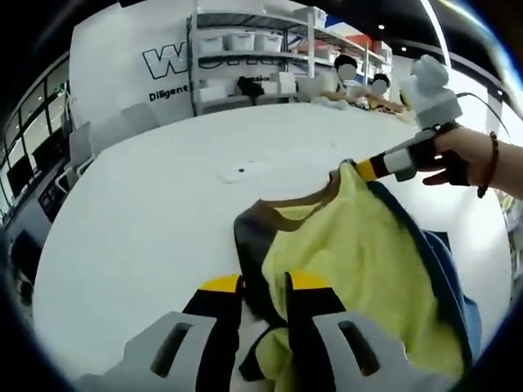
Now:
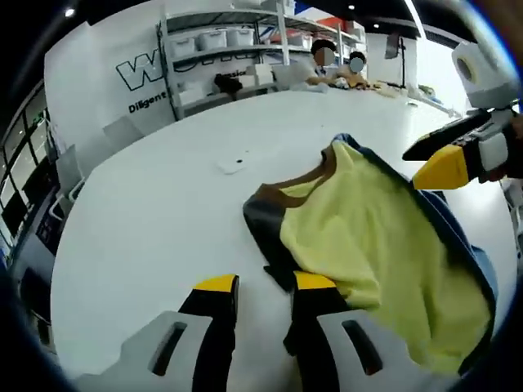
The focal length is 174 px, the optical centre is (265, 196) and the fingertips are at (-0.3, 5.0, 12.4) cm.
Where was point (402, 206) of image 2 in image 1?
[399, 246]
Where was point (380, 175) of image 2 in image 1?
[382, 210]
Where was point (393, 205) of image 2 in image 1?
[390, 243]
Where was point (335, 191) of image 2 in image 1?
[329, 220]
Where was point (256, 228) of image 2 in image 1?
[240, 248]
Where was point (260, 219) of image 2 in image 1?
[246, 239]
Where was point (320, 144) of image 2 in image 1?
[329, 164]
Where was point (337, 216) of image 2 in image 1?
[325, 247]
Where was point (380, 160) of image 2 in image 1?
[387, 193]
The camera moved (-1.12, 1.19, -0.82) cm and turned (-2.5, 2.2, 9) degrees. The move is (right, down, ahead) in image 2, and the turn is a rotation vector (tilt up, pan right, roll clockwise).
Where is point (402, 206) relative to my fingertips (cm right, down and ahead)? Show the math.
In image 1: (399, 246)
Lens distortion: too large to triangulate
Depth ≈ 13.9 cm
Right of the camera ≈ 14.3 cm
Down from the camera ≈ 1.1 cm
From the fingertips = (right, down, depth) − fingertips = (14.3, 1.1, 13.9) − (-0.3, 5.0, 12.4) = (14.6, -3.9, 1.5) cm
Between the fingers? no
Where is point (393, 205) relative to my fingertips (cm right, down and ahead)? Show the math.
In image 1: (390, 243)
Lens distortion: too large to triangulate
Depth ≈ 14.4 cm
Right of the camera ≈ 13.3 cm
Down from the camera ≈ 1.0 cm
From the fingertips = (right, down, depth) − fingertips = (13.3, 1.0, 14.4) − (-0.3, 5.0, 12.4) = (13.6, -4.0, 2.0) cm
Between the fingers? no
